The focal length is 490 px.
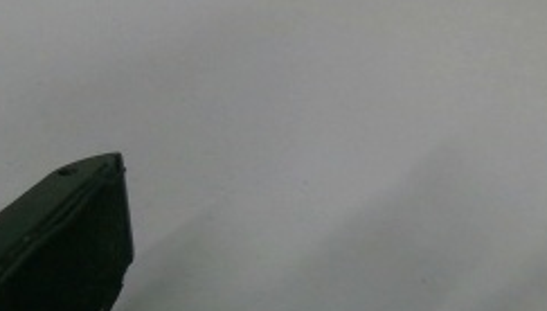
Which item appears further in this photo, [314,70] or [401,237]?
[314,70]

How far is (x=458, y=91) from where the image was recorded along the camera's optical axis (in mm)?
147

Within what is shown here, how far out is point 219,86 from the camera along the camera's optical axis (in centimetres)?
14.5

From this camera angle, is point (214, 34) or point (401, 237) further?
point (214, 34)

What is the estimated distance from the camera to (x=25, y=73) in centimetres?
14.4

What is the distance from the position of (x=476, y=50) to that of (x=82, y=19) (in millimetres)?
127

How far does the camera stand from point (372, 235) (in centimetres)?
12.4

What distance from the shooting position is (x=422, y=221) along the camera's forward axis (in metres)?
0.126

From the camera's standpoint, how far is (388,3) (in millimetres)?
165

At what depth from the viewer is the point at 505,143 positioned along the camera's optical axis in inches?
5.45

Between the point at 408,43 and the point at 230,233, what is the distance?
0.084 metres

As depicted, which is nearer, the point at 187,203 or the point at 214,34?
the point at 187,203

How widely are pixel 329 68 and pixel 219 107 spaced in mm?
36

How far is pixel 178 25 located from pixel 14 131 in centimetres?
5.7

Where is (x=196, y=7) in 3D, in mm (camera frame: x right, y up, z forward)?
(-25, 48, 160)

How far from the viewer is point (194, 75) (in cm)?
14.6

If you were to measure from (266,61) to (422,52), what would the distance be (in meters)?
0.050

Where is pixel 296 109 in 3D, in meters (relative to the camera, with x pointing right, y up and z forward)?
(0.007, 0.013, 0.142)

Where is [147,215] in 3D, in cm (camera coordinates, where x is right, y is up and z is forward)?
(-3.1, -1.5, 12.5)

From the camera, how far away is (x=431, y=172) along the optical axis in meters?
0.133

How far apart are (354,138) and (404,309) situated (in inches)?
1.88
